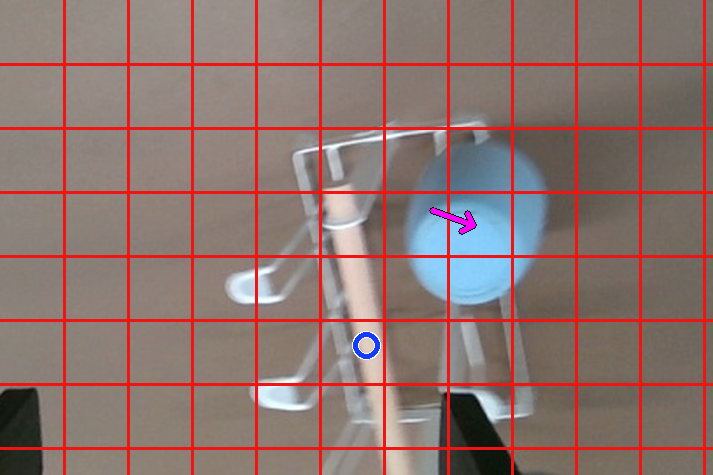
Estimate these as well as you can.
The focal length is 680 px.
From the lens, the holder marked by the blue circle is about 338 mm away.
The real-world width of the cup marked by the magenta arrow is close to 66 mm.
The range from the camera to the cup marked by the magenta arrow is 320 mm.
